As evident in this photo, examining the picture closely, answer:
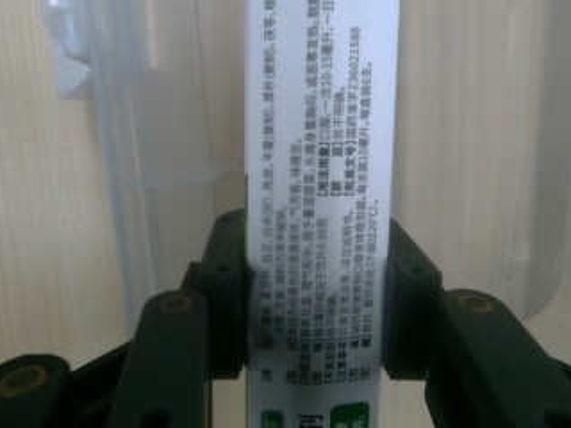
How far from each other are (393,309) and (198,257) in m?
0.137

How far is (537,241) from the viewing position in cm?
20.9

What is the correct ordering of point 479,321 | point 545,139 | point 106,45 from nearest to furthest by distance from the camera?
1. point 479,321
2. point 106,45
3. point 545,139

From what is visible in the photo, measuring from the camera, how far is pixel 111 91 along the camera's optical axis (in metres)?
0.179

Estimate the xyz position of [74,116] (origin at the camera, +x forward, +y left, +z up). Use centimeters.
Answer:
(18.0, 10.2, 4.7)

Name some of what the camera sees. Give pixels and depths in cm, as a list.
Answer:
- box [320,177]: 7.8 cm

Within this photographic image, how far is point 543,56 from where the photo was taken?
0.188m

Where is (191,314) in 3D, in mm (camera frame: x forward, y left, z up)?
(67, 16, -18)

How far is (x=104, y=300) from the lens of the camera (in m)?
0.201

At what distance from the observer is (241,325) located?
0.078 metres

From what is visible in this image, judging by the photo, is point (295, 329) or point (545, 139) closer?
point (295, 329)

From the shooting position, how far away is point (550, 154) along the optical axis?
0.654ft

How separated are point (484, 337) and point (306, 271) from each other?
33 mm

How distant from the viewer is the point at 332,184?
7.8 centimetres

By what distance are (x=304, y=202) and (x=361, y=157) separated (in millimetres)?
15

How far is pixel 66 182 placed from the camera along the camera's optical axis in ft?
0.612

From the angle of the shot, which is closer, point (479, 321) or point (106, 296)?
point (479, 321)

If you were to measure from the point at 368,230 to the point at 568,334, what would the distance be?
209 millimetres
